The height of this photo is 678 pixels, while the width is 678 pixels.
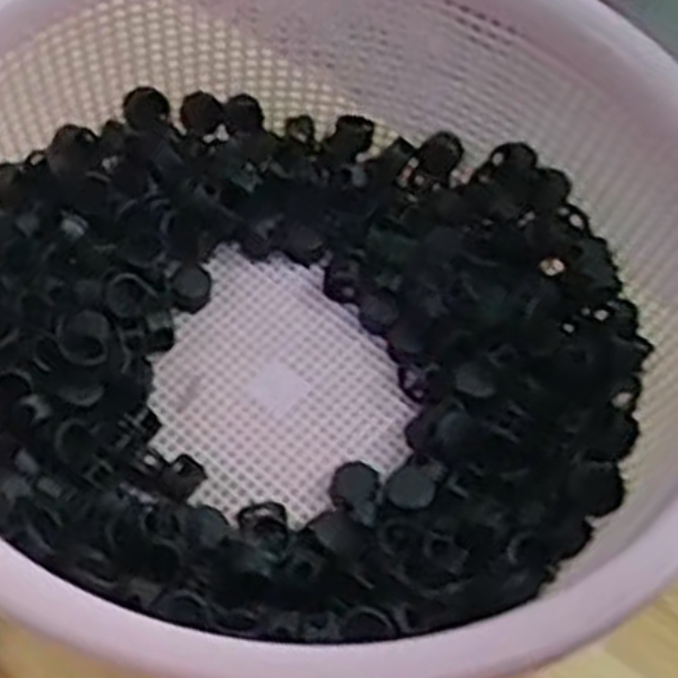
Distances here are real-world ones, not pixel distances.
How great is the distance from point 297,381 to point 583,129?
13.4cm

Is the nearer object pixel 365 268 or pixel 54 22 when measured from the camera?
pixel 54 22

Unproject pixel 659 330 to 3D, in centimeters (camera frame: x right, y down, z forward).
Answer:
(10.4, -0.2, 37.9)

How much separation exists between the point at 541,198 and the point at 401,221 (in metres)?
0.053

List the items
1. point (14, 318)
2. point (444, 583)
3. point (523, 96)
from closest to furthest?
point (444, 583) → point (14, 318) → point (523, 96)

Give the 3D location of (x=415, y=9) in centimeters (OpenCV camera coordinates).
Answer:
(2.7, -12.1, 42.1)

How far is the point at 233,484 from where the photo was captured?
0.385 m

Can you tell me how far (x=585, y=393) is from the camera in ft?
1.242

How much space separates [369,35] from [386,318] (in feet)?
0.362

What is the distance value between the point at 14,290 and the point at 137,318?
0.046 m

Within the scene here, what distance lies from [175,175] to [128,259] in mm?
43

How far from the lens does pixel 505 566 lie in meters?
0.333

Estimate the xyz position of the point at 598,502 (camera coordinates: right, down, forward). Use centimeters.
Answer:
(7.9, 5.1, 34.9)

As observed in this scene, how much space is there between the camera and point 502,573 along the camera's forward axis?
1.085 ft

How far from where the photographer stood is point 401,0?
16.63 inches

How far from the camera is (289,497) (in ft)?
1.266

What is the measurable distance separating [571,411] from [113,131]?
20.3 cm

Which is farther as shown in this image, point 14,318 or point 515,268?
point 515,268

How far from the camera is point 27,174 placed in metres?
0.406

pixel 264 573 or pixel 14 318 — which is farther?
pixel 14 318

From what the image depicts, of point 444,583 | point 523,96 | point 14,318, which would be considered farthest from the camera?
point 523,96

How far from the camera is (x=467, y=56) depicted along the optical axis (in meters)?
0.424

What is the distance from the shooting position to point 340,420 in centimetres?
40.6
